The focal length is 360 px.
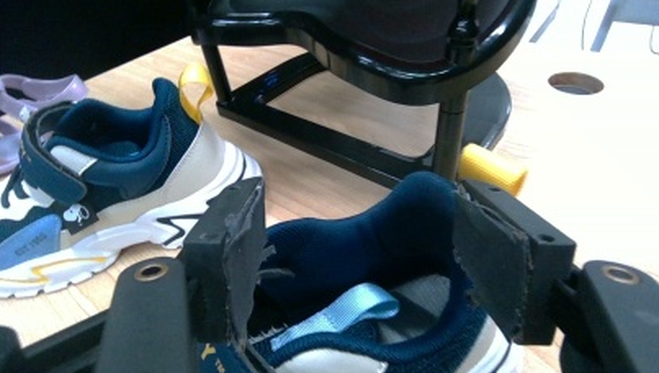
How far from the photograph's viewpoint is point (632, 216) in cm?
23.4

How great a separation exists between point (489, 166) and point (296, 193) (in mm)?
185

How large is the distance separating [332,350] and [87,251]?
0.681 ft

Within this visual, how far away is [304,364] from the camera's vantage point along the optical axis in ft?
0.325

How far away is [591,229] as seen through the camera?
22.9 centimetres

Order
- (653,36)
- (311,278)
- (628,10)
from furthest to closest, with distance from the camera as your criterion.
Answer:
(653,36), (628,10), (311,278)

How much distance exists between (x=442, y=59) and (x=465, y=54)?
12mm

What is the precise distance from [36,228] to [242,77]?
0.955ft

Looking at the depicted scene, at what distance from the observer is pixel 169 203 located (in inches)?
9.09

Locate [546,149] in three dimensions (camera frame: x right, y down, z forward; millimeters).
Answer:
(179, -30, 290)

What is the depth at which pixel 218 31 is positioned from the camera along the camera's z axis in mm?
280

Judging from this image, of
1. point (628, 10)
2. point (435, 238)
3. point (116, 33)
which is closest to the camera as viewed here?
point (435, 238)

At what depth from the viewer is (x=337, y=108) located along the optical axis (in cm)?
36.9

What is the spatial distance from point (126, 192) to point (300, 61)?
287mm

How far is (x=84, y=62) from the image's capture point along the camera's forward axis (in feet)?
3.182

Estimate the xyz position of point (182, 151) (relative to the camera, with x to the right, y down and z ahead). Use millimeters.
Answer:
(-91, -22, 219)

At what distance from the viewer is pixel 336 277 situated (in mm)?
160

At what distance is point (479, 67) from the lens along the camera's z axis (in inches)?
7.49

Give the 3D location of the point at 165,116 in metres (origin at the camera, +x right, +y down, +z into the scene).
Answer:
(-0.097, -0.041, 0.209)

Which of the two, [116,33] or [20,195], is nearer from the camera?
[20,195]

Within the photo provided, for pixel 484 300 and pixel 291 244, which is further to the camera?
pixel 291 244

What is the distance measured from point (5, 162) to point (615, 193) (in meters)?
0.521
